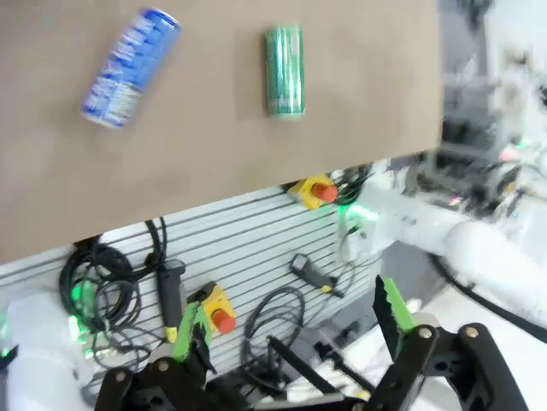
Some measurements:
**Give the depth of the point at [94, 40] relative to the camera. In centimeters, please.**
26.6cm

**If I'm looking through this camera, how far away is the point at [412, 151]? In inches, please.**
27.2in

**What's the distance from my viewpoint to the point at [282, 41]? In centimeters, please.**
36.0cm

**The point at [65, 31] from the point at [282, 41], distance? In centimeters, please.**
26.8cm

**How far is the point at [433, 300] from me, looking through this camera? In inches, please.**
132.6in

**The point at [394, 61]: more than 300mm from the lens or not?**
yes

